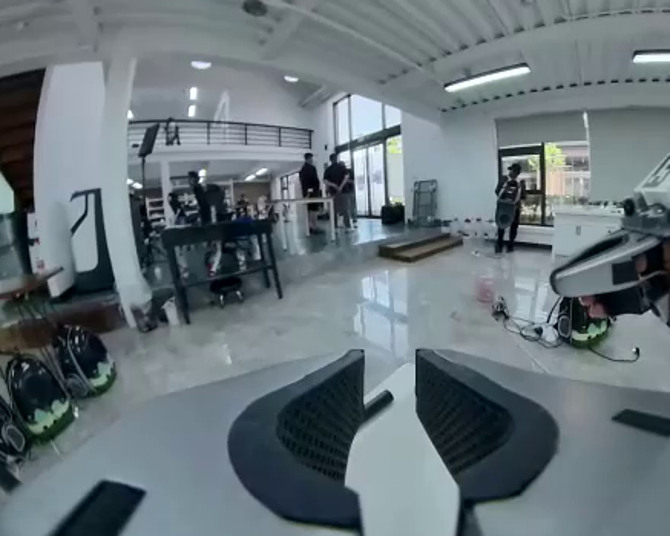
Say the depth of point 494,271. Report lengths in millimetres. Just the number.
2569
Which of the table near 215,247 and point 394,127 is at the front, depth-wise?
table near 215,247
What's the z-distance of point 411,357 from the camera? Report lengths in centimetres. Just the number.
141.4
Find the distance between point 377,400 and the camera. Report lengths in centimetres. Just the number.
44.1
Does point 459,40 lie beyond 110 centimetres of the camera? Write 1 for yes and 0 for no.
1
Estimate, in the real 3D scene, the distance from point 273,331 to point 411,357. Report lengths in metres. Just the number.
1.132
